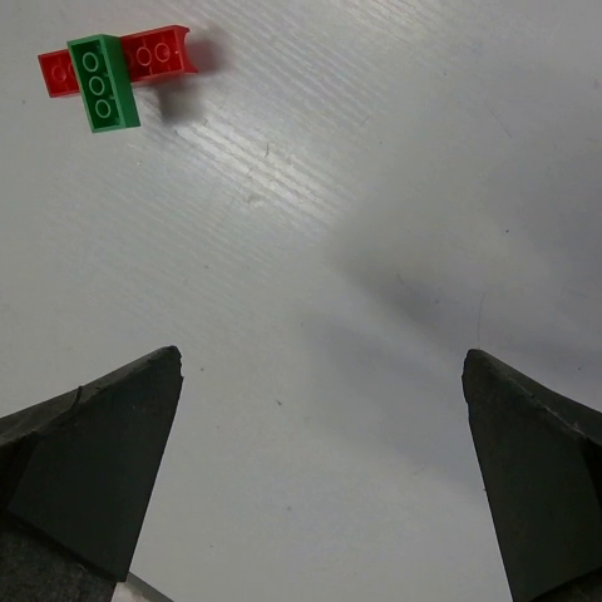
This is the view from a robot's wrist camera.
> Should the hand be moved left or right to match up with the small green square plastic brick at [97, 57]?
left
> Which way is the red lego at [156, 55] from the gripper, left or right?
left
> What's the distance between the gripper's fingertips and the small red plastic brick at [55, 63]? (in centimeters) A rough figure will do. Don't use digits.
sixteen centimetres
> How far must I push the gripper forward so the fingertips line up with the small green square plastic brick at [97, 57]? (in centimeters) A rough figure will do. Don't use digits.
ten centimetres
